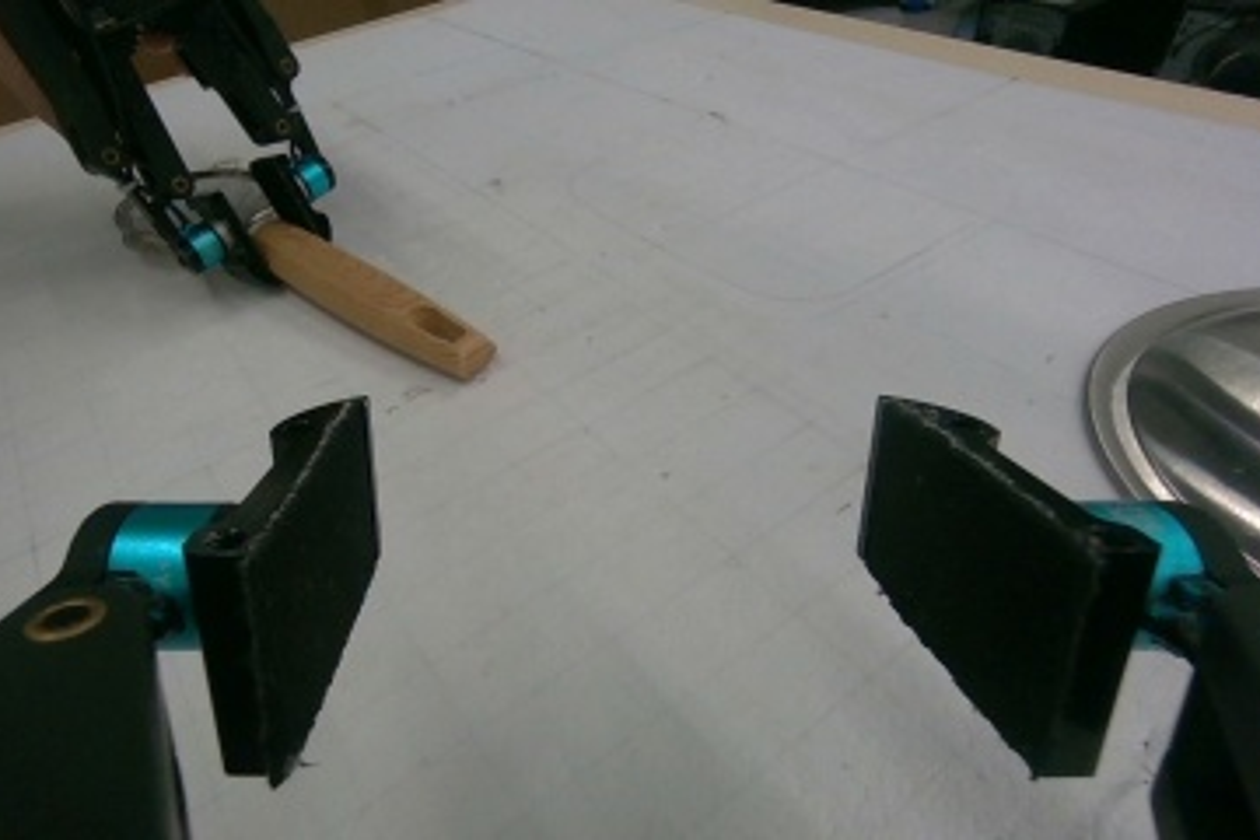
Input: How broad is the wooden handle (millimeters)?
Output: 22
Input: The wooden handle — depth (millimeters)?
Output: 259
